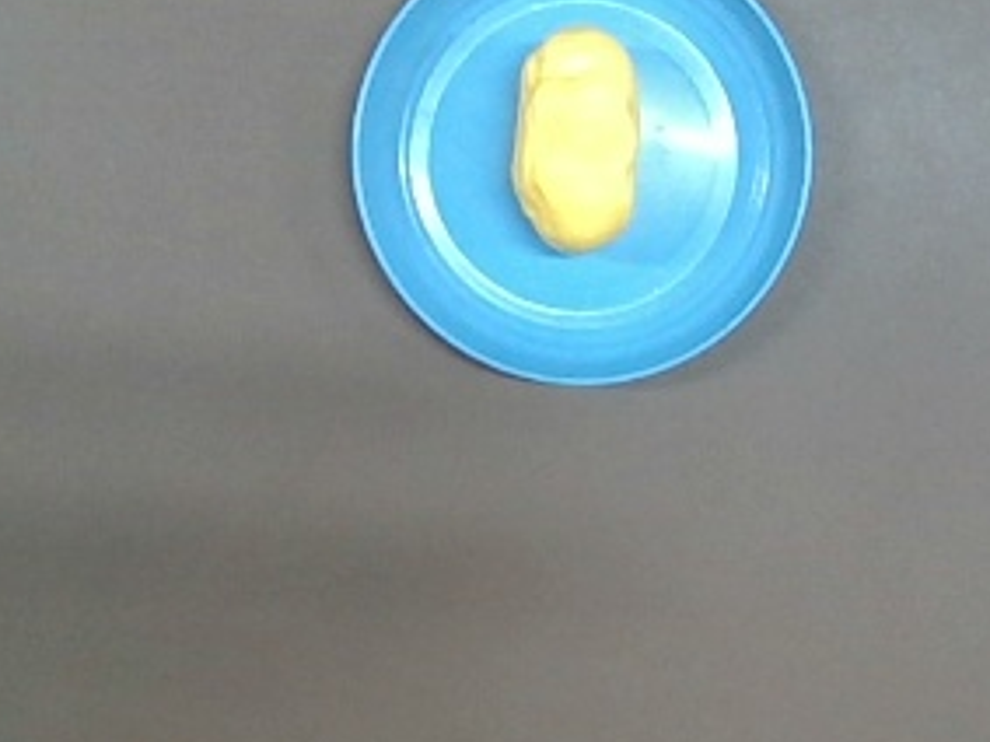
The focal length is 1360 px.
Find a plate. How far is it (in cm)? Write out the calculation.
Location: (627, 309)
Endpoints: (355, 154), (809, 154)
Span in the image = 809 - 355 = 454 px
Real span ≈ 19.6 cm
Distance = focal length × real span / span in the image = 1360 × 19.6 / 454 = 58.7 cm
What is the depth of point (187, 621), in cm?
61.9
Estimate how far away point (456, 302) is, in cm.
59.4
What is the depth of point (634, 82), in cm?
55.9
